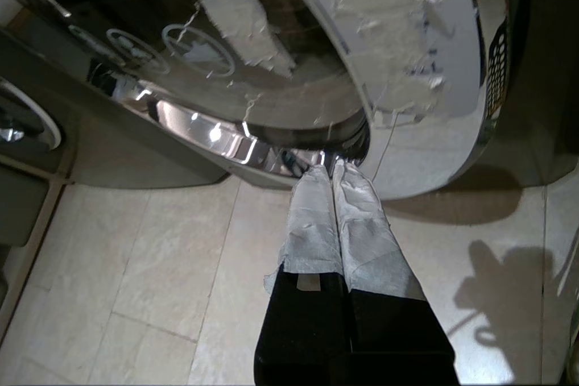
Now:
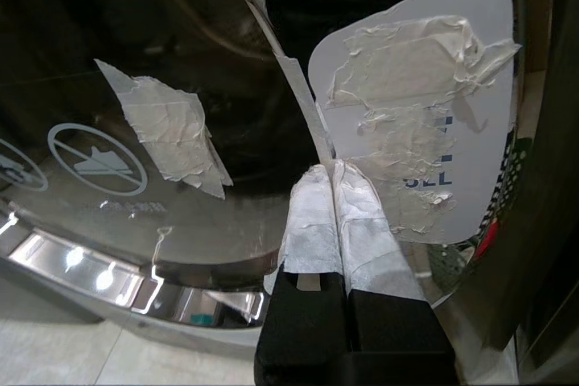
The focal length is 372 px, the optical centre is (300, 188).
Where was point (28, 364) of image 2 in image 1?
[177, 217]
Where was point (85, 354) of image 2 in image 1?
[216, 206]
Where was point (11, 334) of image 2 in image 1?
[158, 199]
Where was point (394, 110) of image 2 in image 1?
moved
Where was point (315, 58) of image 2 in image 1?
out of view
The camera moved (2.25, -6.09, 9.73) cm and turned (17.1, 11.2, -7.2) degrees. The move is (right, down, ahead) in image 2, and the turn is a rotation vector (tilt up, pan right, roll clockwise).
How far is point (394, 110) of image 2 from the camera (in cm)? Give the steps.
Same point in image 1: it moved, so can't triangulate
Depth ≈ 16.6 cm
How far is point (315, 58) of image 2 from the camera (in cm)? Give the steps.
Same point in image 1: out of view, so can't triangulate
Depth ≈ 15.5 cm
